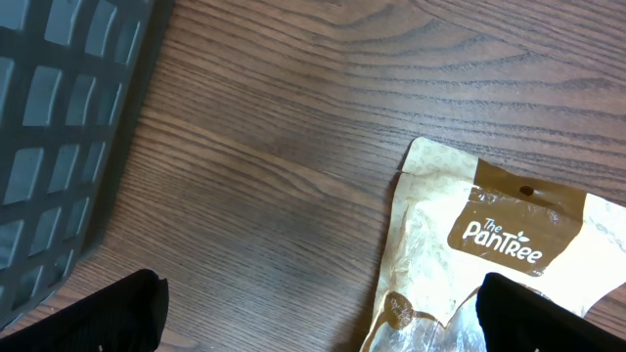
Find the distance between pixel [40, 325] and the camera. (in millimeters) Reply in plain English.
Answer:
In camera coordinates, pixel [40, 325] has a depth of 61 mm.
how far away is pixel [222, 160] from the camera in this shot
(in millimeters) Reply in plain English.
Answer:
Measured from the camera, pixel [222, 160] is 231 mm away.
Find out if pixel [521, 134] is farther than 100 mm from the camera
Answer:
yes
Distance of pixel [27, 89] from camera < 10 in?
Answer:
yes
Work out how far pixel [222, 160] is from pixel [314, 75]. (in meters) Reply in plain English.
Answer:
The distance of pixel [222, 160] from pixel [314, 75] is about 0.089 m.
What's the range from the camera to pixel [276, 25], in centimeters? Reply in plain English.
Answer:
Pixel [276, 25] appears at a camera distance of 21.6 cm.
